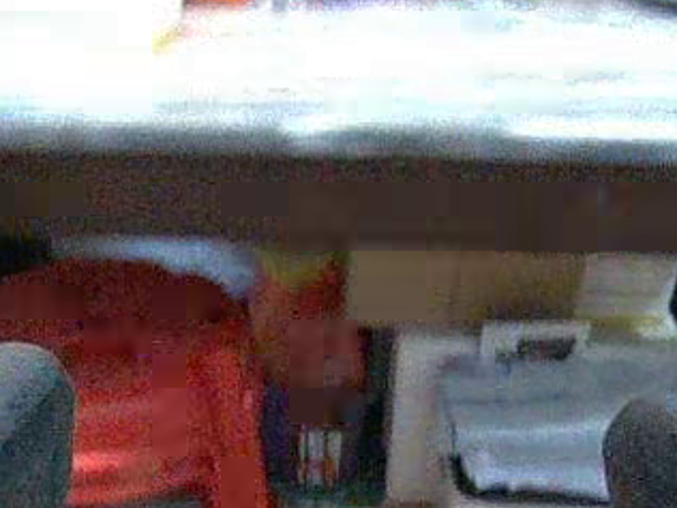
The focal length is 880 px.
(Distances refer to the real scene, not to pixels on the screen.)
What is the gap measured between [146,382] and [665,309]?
2.407 ft

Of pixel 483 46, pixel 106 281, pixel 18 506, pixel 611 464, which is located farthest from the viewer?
pixel 106 281

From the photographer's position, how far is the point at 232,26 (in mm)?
801

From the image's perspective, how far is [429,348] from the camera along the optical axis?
3.638 feet

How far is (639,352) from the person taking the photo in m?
1.114

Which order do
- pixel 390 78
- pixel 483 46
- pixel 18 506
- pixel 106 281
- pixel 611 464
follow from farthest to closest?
pixel 106 281, pixel 483 46, pixel 390 78, pixel 611 464, pixel 18 506

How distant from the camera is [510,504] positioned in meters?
0.944

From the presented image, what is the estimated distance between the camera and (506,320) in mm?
1127

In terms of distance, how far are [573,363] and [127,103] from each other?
27.98 inches

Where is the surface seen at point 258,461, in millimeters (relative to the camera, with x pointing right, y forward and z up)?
(-76, 805, -196)

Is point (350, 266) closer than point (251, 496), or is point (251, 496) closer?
point (251, 496)

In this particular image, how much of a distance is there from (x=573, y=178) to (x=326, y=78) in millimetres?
191

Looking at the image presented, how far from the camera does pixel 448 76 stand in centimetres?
64.7

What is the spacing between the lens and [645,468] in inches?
3.86

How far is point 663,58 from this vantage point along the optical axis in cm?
71.9

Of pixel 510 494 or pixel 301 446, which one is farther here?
pixel 301 446

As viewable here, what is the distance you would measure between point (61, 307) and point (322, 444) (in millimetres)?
497

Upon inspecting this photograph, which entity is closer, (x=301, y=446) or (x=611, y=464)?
(x=611, y=464)

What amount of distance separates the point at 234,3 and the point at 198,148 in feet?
1.332

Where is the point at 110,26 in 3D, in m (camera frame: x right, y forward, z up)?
(-0.193, 0.751, 0.190)

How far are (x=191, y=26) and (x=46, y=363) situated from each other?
2.435 ft

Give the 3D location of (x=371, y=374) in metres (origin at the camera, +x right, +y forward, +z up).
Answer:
(0.045, 1.199, -0.167)

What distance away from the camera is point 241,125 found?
20.89 inches
